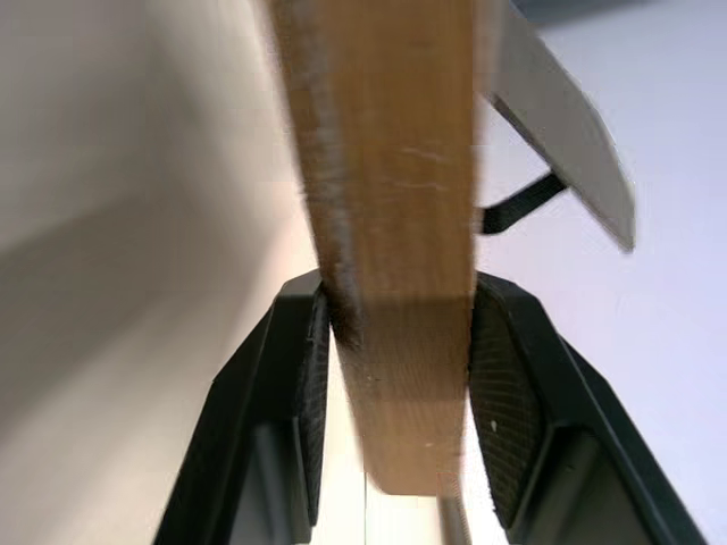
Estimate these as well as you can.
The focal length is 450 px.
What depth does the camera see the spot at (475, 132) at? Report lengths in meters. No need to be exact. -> 0.07 meters
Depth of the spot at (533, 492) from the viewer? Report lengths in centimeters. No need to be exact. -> 6 centimeters
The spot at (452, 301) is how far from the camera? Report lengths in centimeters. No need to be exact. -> 8 centimeters
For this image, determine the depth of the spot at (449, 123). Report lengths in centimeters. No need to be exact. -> 7 centimeters
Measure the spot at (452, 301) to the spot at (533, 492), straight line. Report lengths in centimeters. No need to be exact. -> 3 centimeters
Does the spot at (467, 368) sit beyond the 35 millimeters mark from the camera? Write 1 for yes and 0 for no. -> 1
